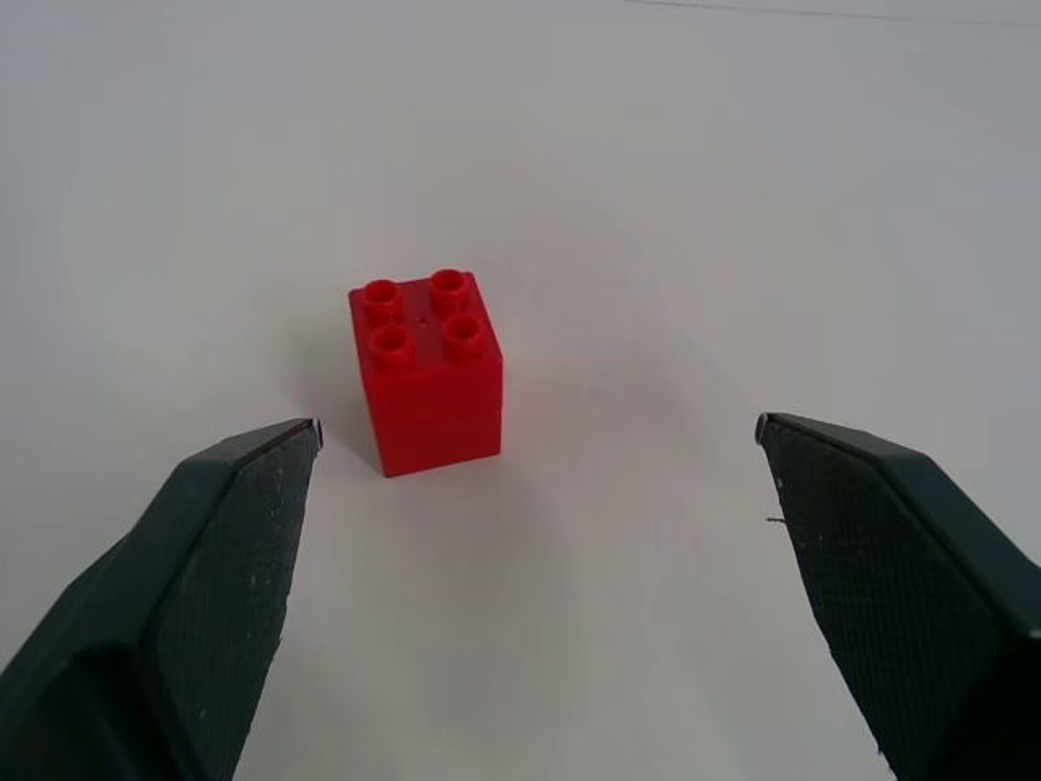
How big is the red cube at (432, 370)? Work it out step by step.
Real size ≈ 4.6 cm
Opposite edges: (415, 280), (450, 463)
Size in pixels = √((450 − 415)² + (463 − 280)²) = 186 px
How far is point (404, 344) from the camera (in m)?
0.138
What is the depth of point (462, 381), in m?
0.139
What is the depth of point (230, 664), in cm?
6.8
